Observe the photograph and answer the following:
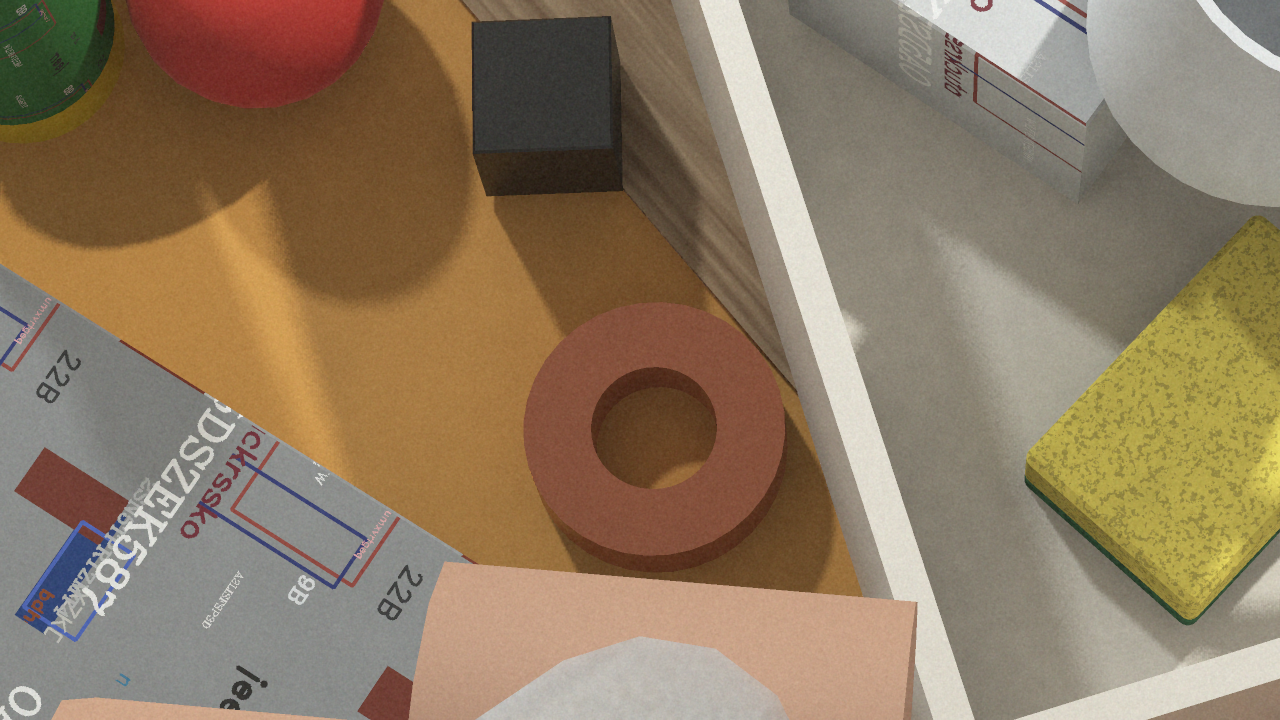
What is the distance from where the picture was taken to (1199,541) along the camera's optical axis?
1019 millimetres

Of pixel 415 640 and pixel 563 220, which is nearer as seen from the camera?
pixel 415 640

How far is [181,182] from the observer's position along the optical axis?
1093 millimetres

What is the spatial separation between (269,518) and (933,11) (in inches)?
8.11

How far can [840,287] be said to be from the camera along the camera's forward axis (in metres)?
1.069

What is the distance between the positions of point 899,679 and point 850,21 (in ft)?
0.969

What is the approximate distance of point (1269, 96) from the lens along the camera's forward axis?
36.41 inches

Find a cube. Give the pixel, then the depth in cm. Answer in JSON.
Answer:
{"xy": [547, 106], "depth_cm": 105.1}

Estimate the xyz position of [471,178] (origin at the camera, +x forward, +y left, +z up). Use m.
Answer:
(1.087, 0.044, 0.048)

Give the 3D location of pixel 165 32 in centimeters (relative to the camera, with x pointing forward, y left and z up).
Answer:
(105.2, 12.1, 8.3)

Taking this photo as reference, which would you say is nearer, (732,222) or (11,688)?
(11,688)

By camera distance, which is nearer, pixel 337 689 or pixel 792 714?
pixel 792 714

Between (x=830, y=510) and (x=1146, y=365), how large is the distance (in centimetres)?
9.0

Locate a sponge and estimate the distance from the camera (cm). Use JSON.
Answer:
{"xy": [1181, 436], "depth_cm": 102.7}

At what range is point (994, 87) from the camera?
3.385 ft

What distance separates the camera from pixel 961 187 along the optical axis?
107.5cm

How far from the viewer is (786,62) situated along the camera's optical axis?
108.7 centimetres

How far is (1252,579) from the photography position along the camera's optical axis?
1041 mm
